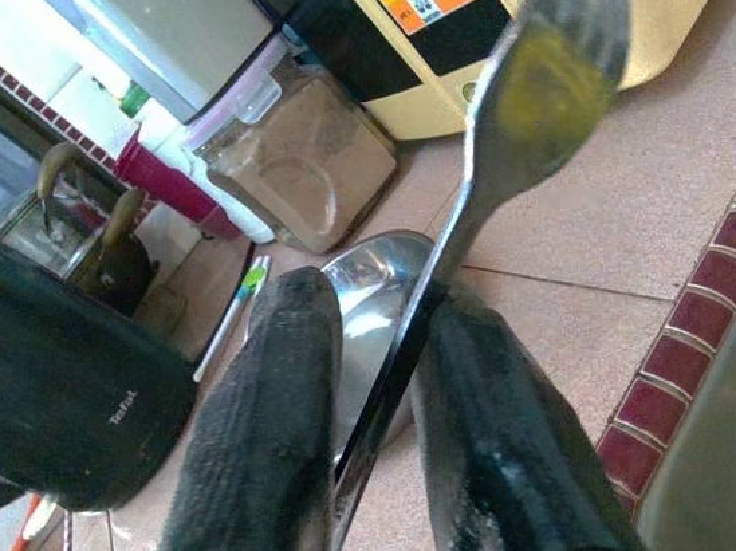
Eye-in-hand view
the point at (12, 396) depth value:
37 centimetres
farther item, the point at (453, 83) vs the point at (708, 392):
the point at (453, 83)
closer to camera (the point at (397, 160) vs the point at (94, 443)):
the point at (94, 443)
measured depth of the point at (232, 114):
39 centimetres
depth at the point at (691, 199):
24 centimetres
